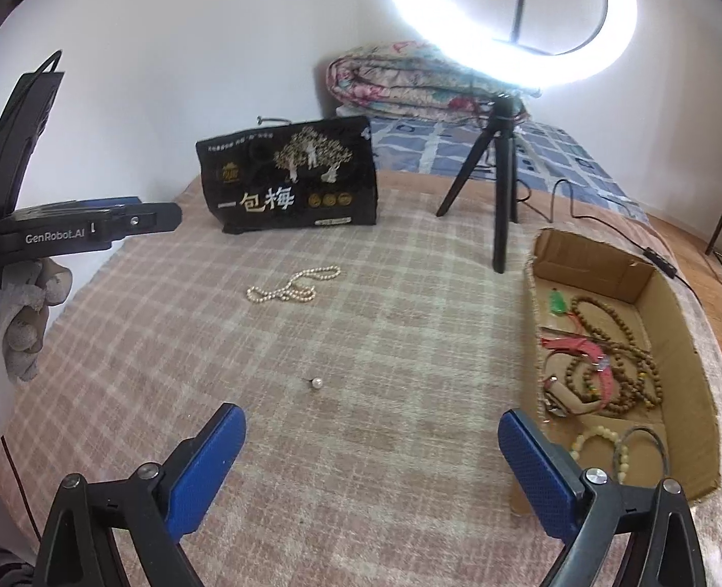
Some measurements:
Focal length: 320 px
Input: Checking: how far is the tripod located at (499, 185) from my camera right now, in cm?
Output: 31.8 cm
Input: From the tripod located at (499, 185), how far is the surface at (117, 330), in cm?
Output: 48.1 cm
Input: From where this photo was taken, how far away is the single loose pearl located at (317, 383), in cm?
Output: 23.8 cm
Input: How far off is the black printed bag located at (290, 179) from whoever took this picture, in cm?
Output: 38.6 cm
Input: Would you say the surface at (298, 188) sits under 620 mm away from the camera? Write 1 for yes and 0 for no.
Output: 1
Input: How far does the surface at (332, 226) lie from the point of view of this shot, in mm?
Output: 421 mm
